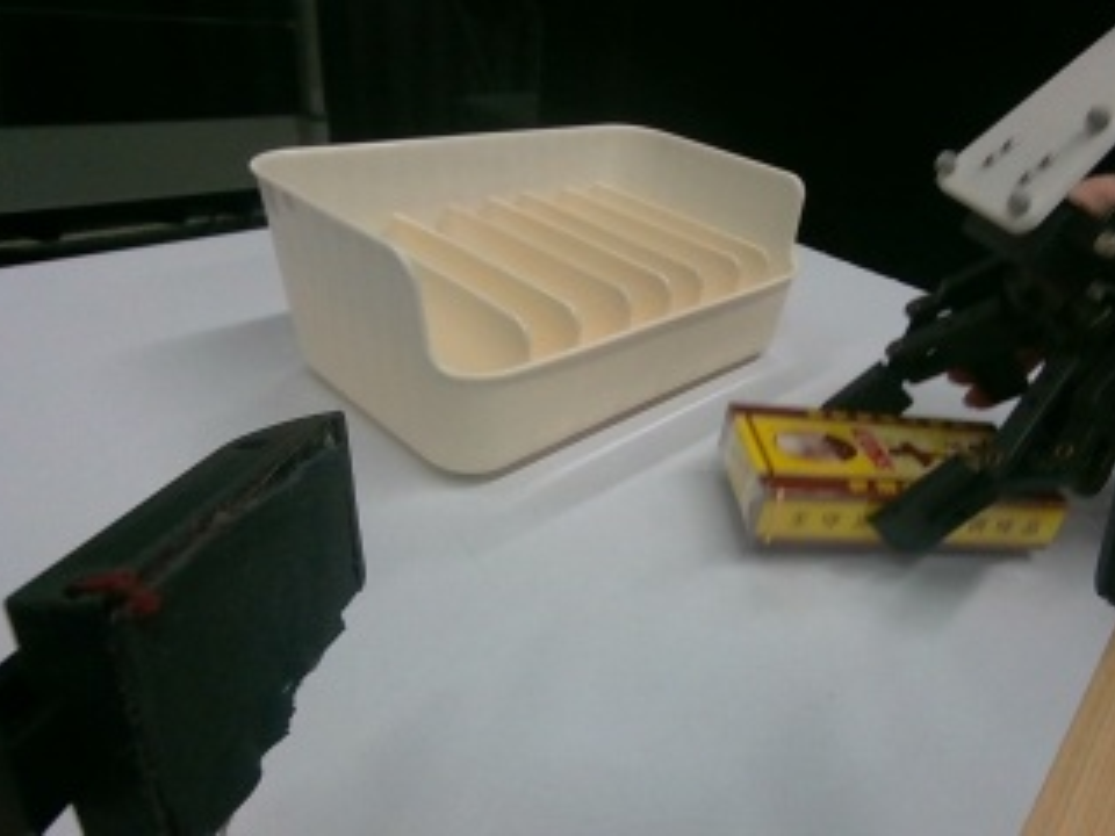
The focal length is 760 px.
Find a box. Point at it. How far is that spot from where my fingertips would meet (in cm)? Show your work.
Where the fingertips would meet: at (723, 468), depth ~ 11.4 cm
Box: at (482, 235), depth ~ 35.0 cm
Ahead = object depth - fingertip depth = 35.0 - 11.4 = 23.6 cm
Right of the fingertips ~ -9.1 cm
Down from the fingertips ~ -9.3 cm
Distance = sqrt(ahead**2 + right**2 + down**2) = sqrt(23.6**2 + (-9.1)**2 + (-9.3)**2) = 26.9 cm
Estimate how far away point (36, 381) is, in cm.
30.7
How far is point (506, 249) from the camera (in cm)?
34.2
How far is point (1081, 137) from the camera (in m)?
0.236
